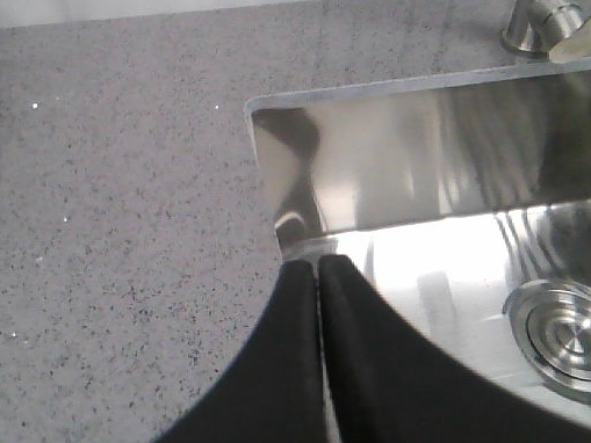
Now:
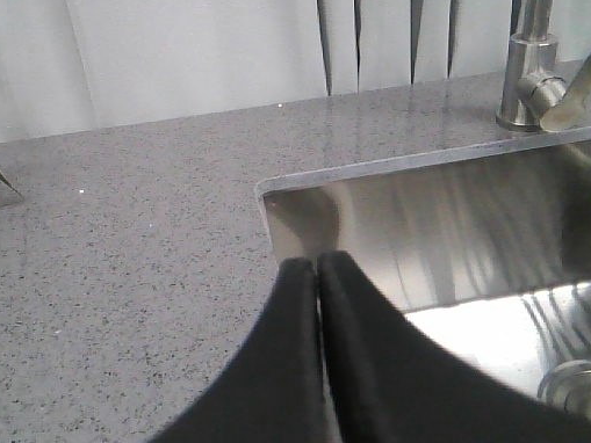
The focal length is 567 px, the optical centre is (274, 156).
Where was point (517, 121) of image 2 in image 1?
[523, 45]
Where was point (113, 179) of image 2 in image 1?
[91, 84]
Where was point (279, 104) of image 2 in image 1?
[271, 6]
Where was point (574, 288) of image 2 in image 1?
[547, 208]
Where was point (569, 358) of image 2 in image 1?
[534, 277]
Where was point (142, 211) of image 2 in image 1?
[123, 126]
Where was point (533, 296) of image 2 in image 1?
[507, 215]
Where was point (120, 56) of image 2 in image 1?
out of view
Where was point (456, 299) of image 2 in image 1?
[432, 216]
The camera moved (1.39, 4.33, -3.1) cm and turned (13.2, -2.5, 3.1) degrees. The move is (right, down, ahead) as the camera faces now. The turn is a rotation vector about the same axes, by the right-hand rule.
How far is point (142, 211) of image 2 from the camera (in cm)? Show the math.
Match in image 1: (123, 126)
Lens distortion: small
With the camera's turn undone = (123, 126) rotated by (-13.2, 2.5, -3.1) degrees = (149, 265)
Parallax in y = 265 - 211 = 54 px
Pixels from centre = 265 - 156 = 109 px
Depth = (focal length * move down - pixels from centre * move ahead) / parallax = (567 * 4.33 - 109 * (-3.1)) / 54 = (2455.11 - (-337.9)) / 54 = 2793.01 / 54 = 51.7 cm
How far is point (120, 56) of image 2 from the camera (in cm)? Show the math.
Match in image 1: out of view, so can't triangulate
Depth ~ 64.6 cm
